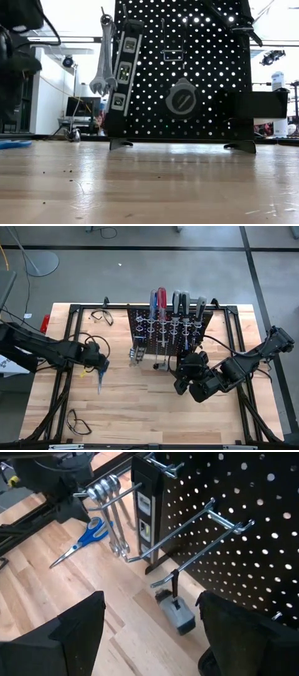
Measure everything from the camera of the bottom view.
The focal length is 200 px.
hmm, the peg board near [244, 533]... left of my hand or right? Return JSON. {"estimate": "right"}
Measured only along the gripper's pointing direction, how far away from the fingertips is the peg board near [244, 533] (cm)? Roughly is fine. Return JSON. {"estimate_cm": 13}
